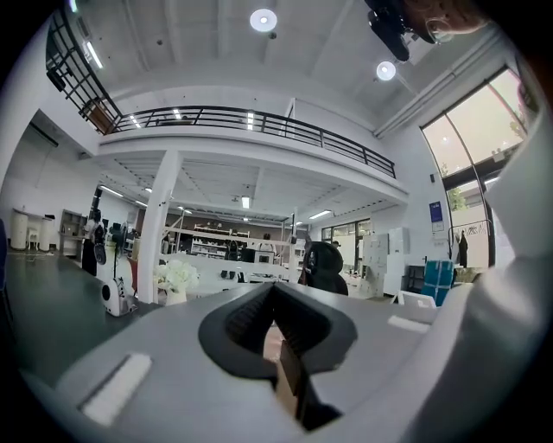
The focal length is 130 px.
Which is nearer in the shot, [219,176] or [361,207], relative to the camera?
[219,176]

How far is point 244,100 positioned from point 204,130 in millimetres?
3858

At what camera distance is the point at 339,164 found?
2.219 meters

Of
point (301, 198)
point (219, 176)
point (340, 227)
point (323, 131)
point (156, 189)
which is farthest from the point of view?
point (340, 227)

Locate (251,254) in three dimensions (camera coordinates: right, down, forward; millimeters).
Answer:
(-521, 804, 2915)

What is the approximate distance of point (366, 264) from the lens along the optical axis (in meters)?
3.437

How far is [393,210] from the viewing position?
312.8 cm

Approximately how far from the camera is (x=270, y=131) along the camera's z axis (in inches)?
94.23

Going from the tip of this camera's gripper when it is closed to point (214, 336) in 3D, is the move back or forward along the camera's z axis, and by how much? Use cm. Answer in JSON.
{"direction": "back", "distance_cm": 2.8}

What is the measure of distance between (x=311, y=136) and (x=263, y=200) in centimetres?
243.3

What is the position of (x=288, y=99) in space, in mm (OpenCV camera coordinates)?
(533, -4438, 3754)

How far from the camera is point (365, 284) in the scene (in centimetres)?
332.4

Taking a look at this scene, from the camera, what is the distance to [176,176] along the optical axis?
5.926 ft

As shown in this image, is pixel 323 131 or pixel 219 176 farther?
pixel 219 176

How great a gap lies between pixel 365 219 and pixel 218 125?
17.959 feet

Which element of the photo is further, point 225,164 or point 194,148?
point 225,164

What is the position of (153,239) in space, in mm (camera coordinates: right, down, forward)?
(-1685, 272, 1435)

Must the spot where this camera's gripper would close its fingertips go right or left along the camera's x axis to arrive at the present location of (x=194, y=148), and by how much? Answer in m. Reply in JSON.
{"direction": "left", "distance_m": 1.245}

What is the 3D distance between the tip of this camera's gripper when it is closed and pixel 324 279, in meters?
0.580

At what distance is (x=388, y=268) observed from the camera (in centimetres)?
265.6

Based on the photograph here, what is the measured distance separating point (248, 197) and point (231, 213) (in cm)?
121.0

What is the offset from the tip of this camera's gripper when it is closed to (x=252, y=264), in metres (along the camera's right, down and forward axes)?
(-0.384, 0.747, 2.149)

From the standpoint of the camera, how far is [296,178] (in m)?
2.883

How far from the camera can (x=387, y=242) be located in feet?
9.519

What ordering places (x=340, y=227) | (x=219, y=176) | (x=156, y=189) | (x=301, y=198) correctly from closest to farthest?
1. (x=156, y=189)
2. (x=219, y=176)
3. (x=301, y=198)
4. (x=340, y=227)

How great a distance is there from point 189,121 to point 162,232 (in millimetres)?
2228

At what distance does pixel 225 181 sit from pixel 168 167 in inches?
65.59
